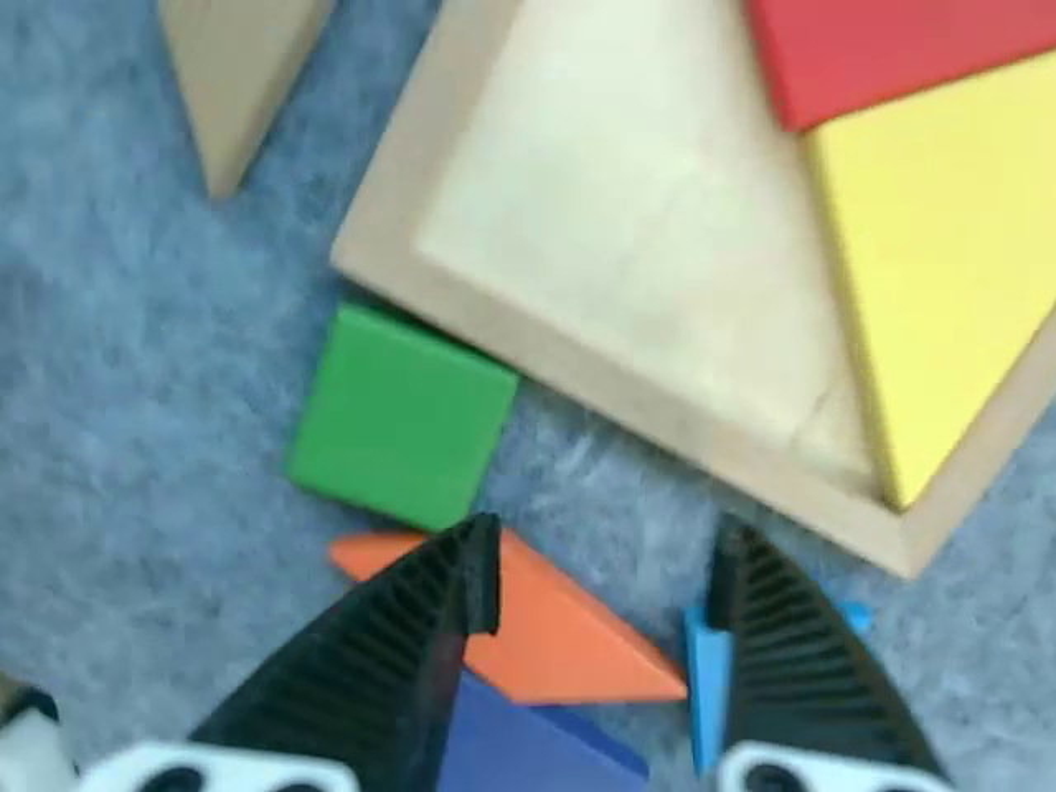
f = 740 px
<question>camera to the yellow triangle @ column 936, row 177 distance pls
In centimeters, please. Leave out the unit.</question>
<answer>11.8</answer>
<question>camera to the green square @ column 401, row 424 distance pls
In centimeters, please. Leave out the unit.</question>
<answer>13.5</answer>
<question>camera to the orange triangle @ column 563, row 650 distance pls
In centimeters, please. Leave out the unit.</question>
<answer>14.3</answer>
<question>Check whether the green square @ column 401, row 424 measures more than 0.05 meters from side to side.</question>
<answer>No.</answer>
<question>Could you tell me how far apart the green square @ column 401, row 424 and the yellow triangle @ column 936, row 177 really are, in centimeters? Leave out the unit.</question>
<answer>9.8</answer>
